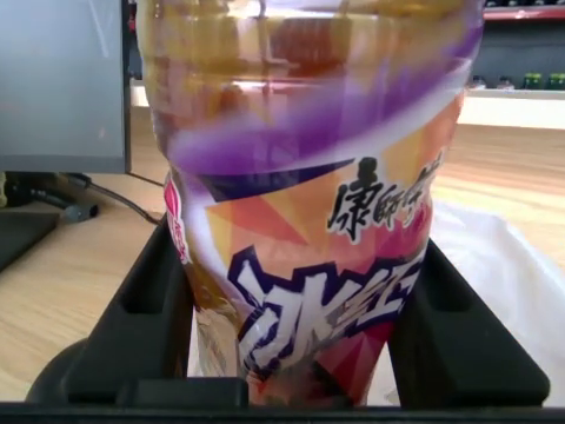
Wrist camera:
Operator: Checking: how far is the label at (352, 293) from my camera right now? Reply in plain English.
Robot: Somewhere near 79 mm.
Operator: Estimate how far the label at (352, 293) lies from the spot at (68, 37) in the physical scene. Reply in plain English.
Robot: It's about 372 mm.
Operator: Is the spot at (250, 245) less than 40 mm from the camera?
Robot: No.
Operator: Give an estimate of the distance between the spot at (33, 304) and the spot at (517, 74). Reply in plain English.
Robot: Approximately 1810 mm.
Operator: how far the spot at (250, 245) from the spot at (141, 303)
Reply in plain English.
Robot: Close to 31 mm.
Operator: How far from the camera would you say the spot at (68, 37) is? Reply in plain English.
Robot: I'd estimate 333 mm.
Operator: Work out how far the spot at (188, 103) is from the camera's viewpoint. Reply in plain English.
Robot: The camera is 64 mm from the spot at (188, 103).
